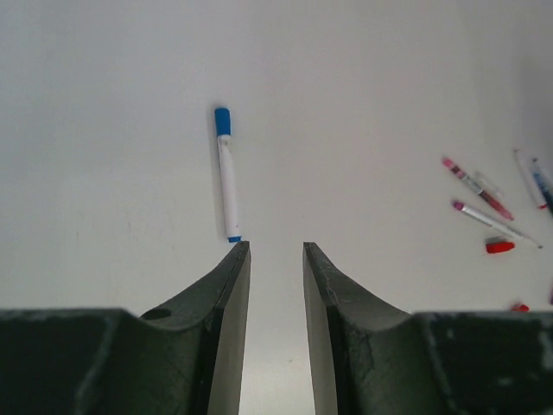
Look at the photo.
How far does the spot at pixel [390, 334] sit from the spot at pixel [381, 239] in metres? 0.364
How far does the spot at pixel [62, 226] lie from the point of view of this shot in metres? 0.324
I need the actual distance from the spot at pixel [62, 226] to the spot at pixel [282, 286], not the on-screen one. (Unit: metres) 0.227
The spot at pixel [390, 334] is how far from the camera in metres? 0.041
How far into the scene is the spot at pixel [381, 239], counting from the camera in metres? 0.389
